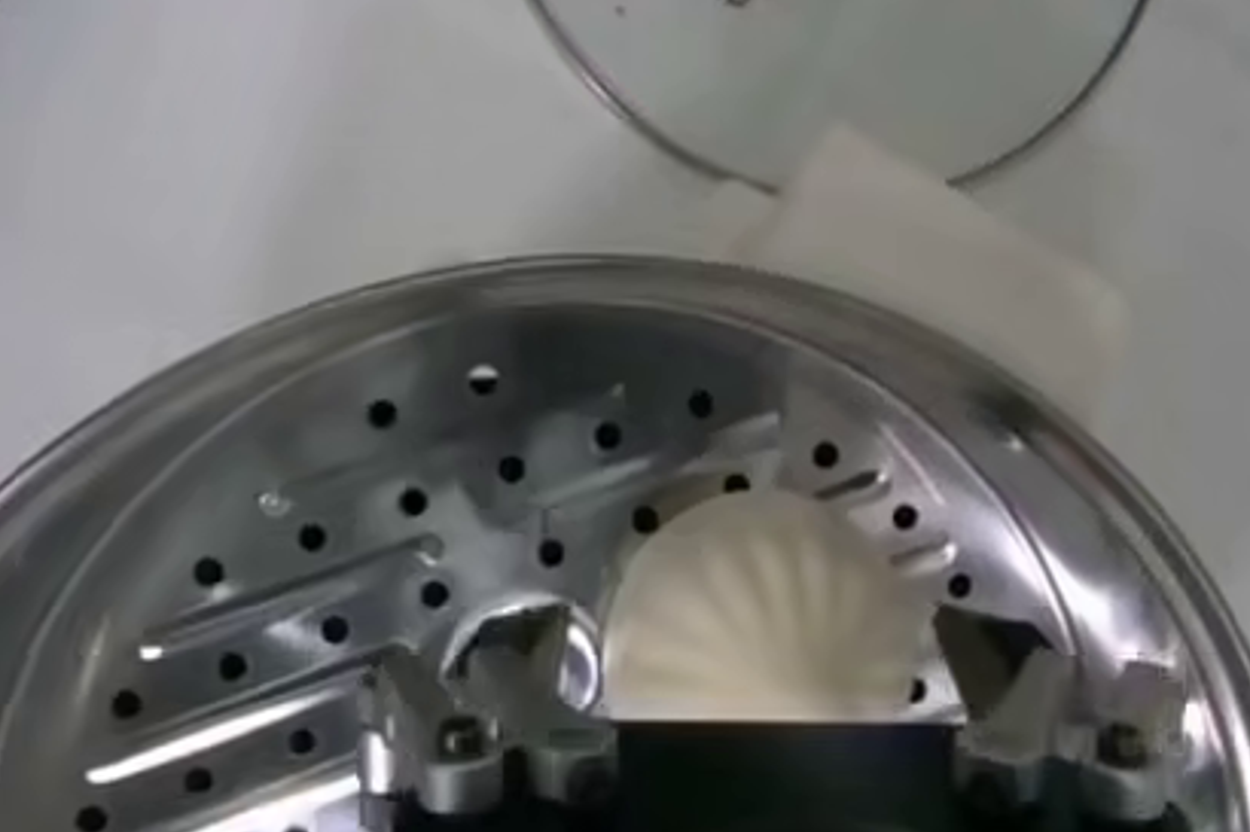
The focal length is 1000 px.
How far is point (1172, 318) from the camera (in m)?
0.442
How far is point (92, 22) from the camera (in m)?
0.356
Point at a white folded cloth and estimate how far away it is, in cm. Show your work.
Pixel: (931, 254)
Edges: (789, 190), (1124, 350)
Apparent span = √((1124 - 789)² + (350 - 190)²) = 371 px
Real span ≈ 8.4 cm
Distance = focal length · real span / apparent span = 1000 · 8.4 / 371 = 22.6 cm
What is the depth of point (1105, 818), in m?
0.147
